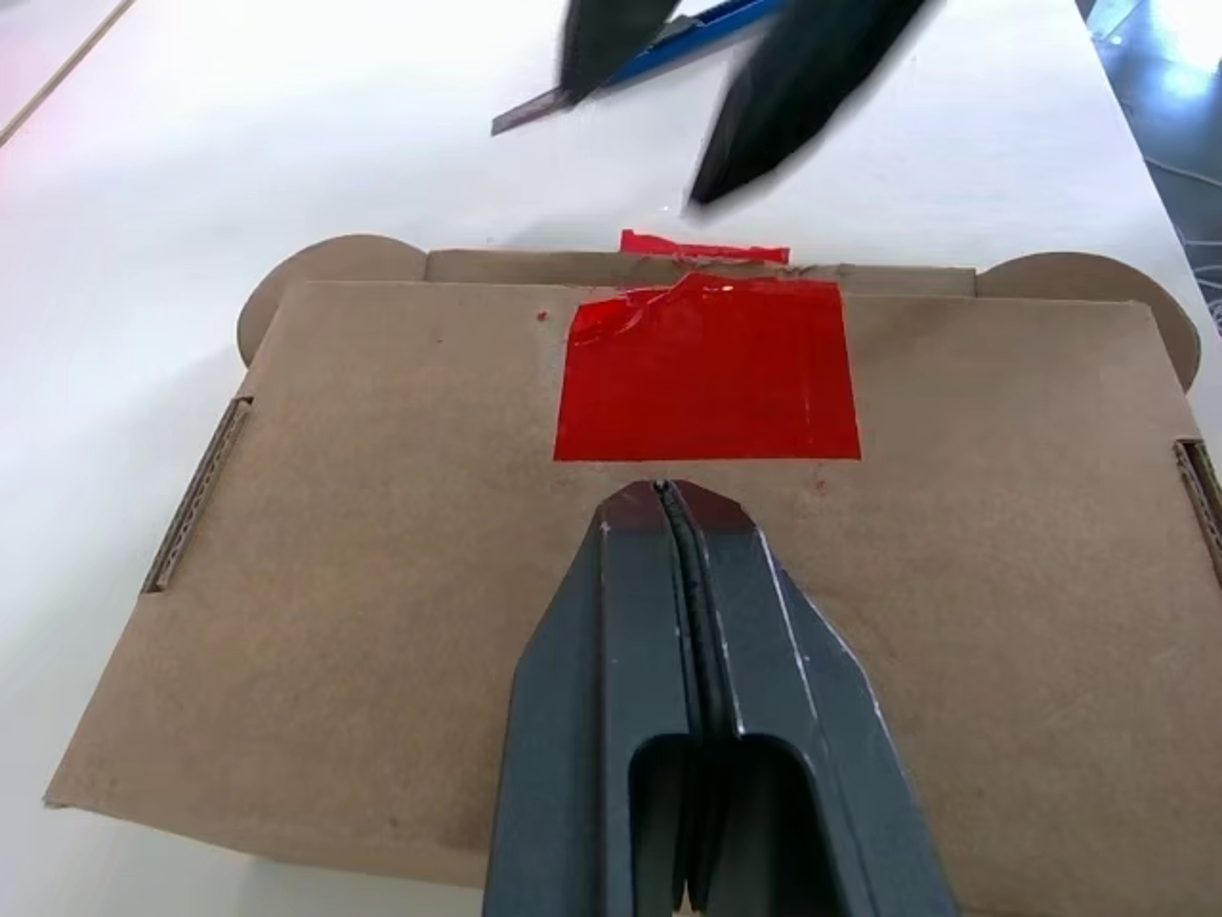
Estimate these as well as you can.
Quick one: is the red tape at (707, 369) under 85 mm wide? yes
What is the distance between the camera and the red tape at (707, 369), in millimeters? roughly 121 mm
